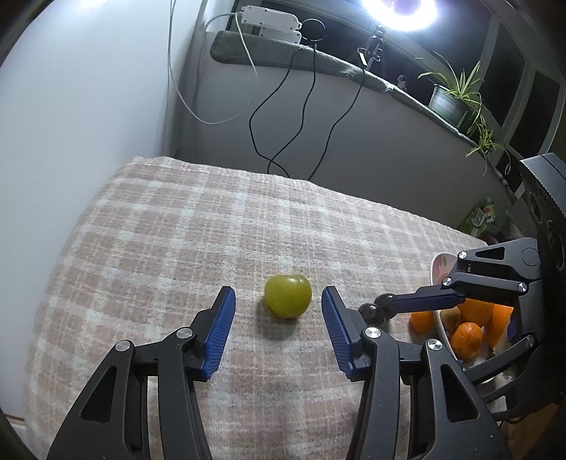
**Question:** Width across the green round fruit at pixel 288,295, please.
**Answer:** Just about 3.5 cm.

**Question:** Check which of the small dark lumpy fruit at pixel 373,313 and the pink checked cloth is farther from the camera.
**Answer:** The pink checked cloth is more distant.

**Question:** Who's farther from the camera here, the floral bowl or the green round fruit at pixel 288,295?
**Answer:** The floral bowl is more distant.

